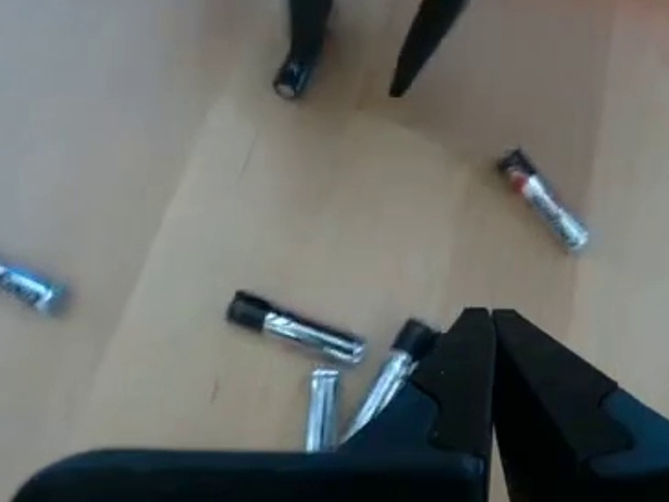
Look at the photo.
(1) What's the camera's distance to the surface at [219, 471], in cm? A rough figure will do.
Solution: 4 cm
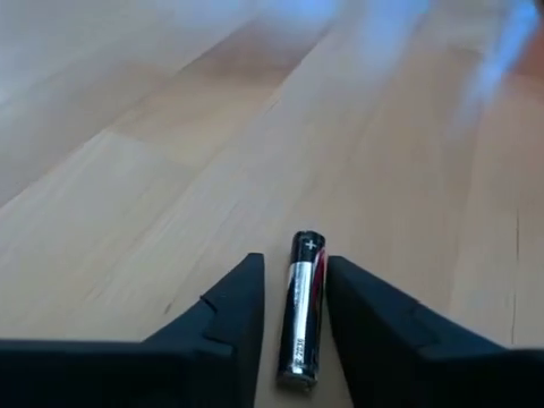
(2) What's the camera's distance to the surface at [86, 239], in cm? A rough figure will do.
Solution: 8 cm
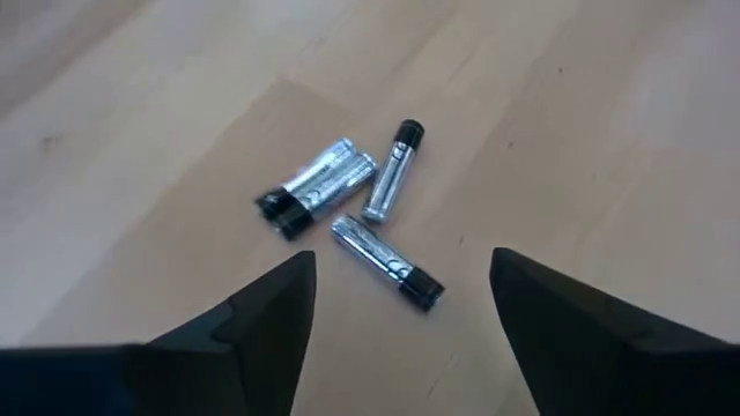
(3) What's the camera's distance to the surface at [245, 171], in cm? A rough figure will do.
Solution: 15 cm
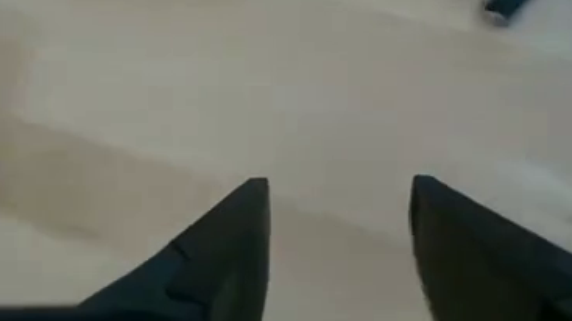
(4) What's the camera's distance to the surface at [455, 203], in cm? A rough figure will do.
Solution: 9 cm
